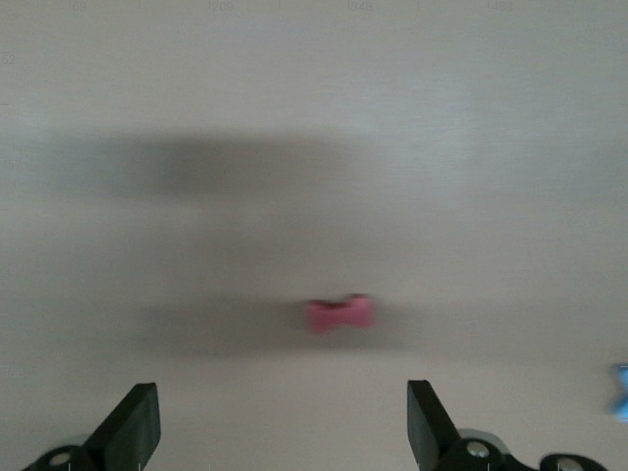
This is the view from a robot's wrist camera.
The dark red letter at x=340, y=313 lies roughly 7.0 cm from the fingertips.
